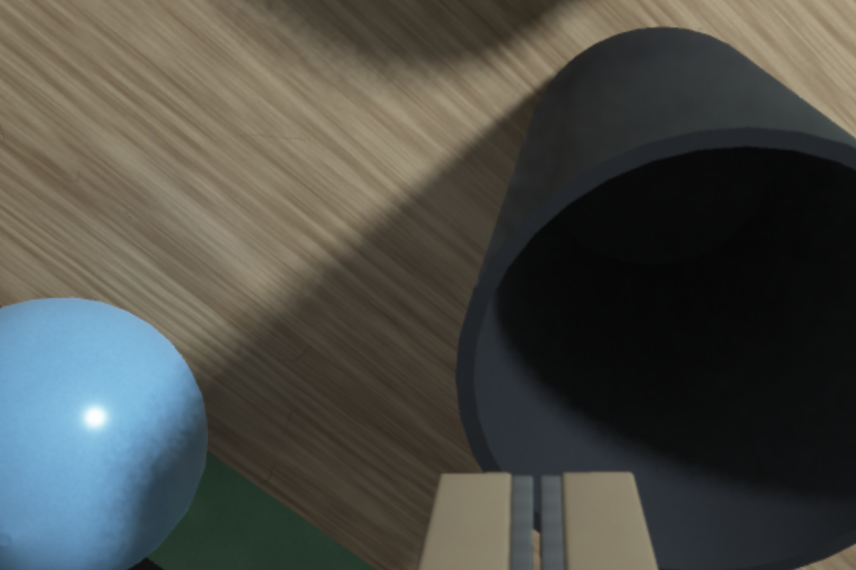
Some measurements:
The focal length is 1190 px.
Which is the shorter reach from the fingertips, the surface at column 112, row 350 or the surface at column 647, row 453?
Go with the surface at column 647, row 453.

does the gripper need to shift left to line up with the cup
No.

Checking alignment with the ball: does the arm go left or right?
Left, as far as I can tell.

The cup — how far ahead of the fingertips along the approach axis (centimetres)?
About 14 centimeters along the axis.

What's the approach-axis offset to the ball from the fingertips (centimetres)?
About 11 centimeters.

